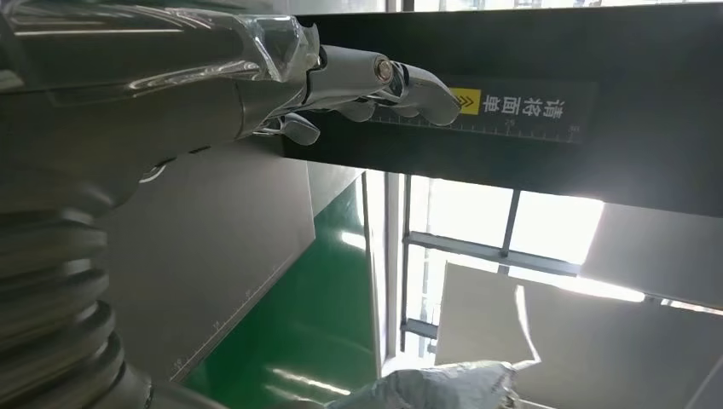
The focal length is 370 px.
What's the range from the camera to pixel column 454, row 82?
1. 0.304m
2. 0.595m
1

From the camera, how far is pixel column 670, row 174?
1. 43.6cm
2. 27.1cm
2

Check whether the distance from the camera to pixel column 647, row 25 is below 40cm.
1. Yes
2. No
1

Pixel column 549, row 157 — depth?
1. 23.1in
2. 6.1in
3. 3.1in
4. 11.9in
4

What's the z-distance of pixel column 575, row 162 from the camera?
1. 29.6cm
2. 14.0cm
1

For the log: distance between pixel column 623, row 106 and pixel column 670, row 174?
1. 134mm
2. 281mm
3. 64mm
3

